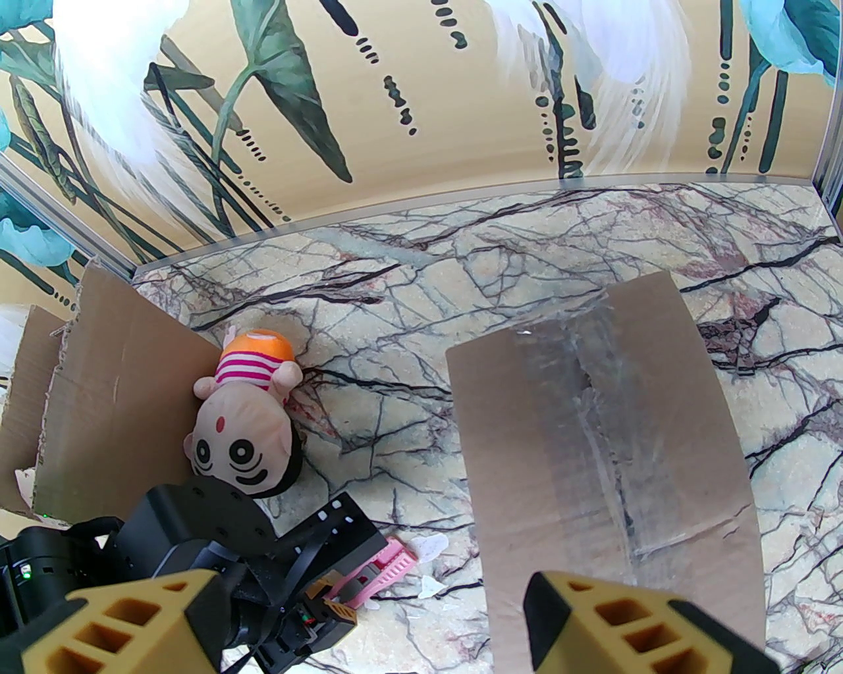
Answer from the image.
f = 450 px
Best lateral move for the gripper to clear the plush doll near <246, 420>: right.
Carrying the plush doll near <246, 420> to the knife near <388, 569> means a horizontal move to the right in the frame.
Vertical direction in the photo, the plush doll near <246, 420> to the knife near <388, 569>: down.
